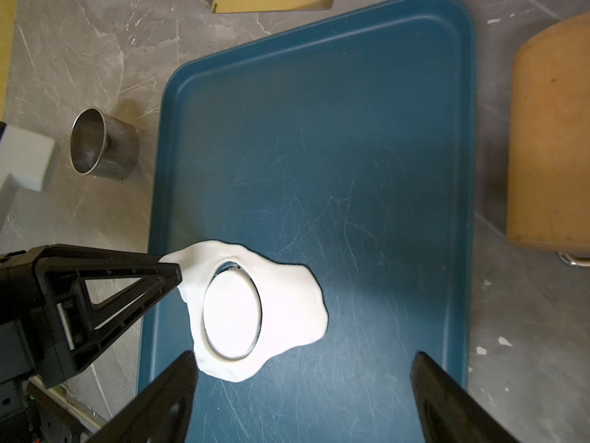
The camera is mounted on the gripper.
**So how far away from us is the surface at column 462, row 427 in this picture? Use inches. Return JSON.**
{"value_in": 2.5}

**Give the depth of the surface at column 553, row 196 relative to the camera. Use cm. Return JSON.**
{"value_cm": 10.7}

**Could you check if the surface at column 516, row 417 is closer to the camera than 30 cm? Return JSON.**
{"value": true}

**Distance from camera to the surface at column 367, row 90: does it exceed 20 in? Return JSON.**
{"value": false}

